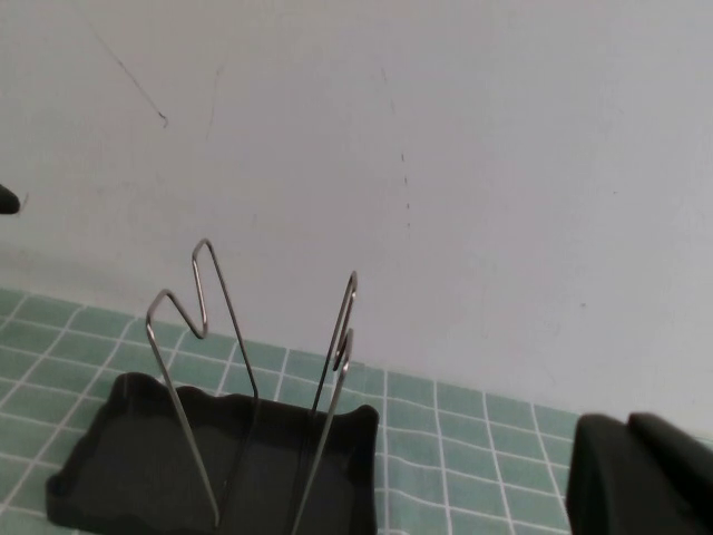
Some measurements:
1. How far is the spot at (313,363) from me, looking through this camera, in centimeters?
From the lens, the spot at (313,363) is about 62.8 centimeters away.
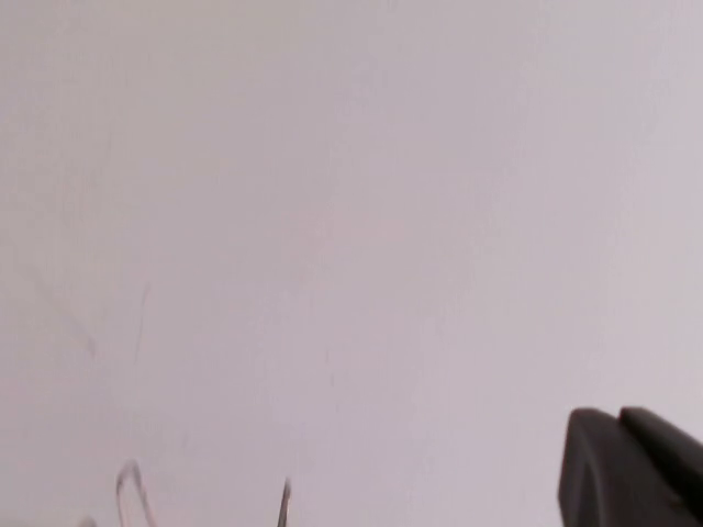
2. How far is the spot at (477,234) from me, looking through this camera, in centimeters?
From the lens, the spot at (477,234) is about 55.1 centimeters away.
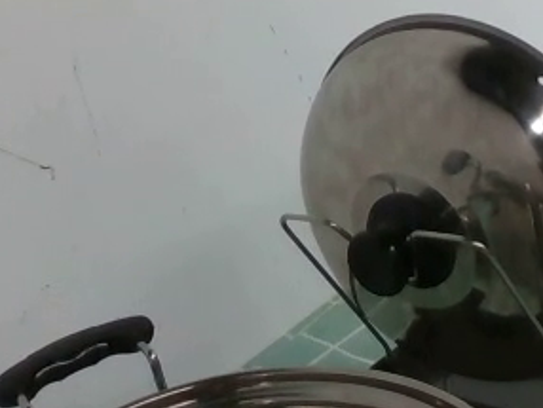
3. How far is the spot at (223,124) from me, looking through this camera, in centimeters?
From the lens, the spot at (223,124) is about 74.1 centimeters away.
